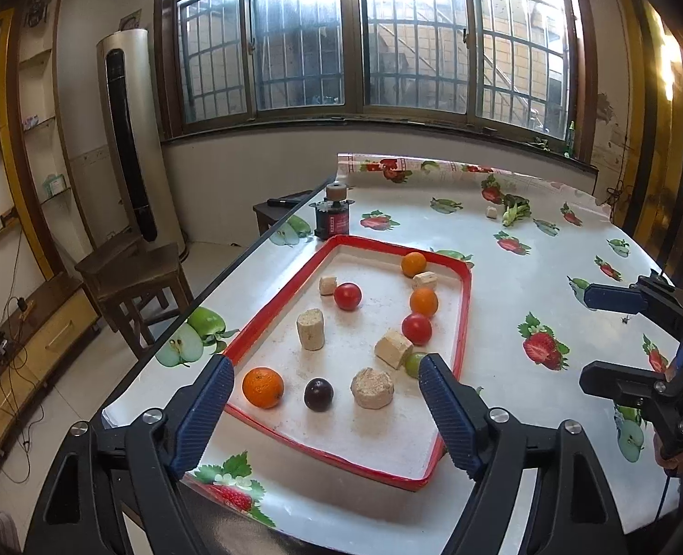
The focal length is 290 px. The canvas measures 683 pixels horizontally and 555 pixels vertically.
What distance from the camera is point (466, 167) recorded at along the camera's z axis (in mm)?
606

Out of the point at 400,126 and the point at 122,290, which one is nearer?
the point at 122,290

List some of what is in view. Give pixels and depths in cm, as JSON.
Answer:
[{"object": "brown cap", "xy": [337, 192], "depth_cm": 44.1}, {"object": "wooden stool", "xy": [132, 274], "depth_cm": 93.0}, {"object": "dark plum", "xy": [319, 394], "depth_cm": 22.1}, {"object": "red-rimmed tray", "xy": [466, 301], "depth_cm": 31.4}]

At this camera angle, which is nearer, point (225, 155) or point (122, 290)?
point (122, 290)

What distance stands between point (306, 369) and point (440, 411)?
0.637 ft

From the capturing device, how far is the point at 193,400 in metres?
0.08

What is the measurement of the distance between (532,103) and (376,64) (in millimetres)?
925

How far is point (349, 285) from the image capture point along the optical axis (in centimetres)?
33.1

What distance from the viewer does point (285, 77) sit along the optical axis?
4.672 feet

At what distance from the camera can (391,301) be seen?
0.35 m

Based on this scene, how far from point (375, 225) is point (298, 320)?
30.8 centimetres

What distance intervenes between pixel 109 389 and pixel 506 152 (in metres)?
2.29

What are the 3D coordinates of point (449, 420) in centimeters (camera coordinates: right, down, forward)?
(3.6, 4.7, 8.1)

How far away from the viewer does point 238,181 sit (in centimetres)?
167.6

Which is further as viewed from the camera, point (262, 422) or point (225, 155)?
point (225, 155)

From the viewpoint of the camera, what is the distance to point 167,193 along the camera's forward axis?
5.408 feet

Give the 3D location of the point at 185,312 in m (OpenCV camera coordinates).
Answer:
(-0.190, 0.043, 0.310)

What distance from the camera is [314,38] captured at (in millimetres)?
1229
